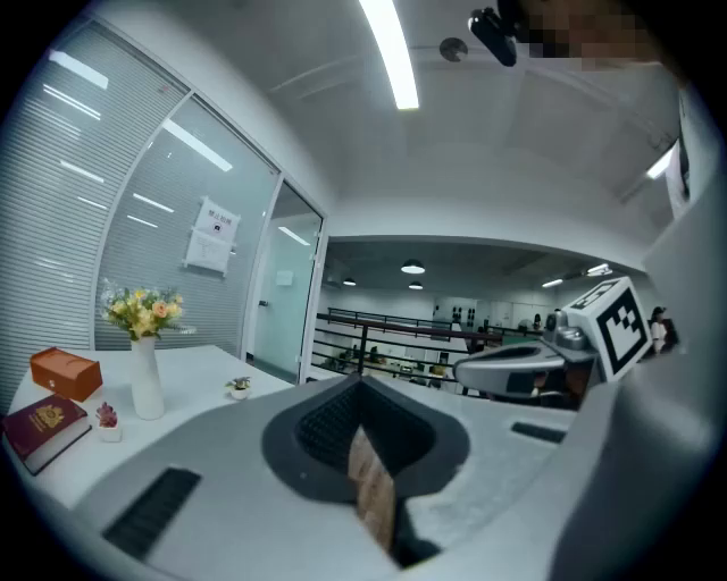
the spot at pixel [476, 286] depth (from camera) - 4938 millimetres.
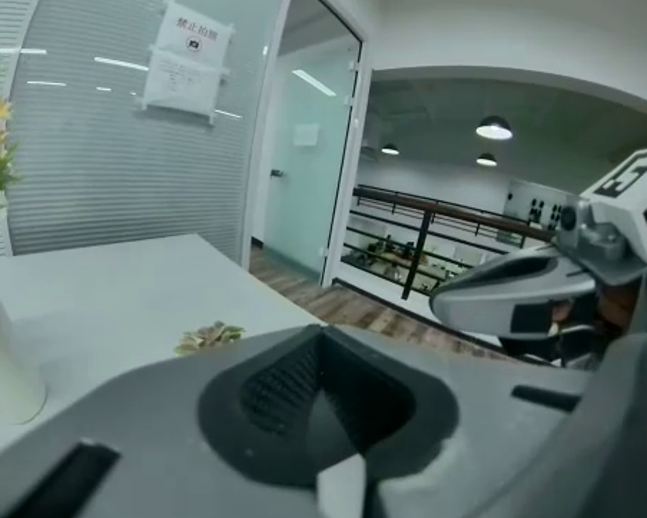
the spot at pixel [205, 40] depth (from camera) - 564 millimetres.
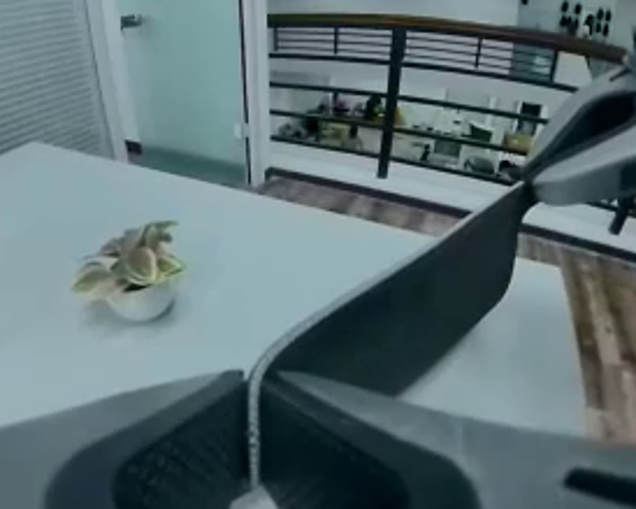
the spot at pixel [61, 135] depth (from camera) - 846 millimetres.
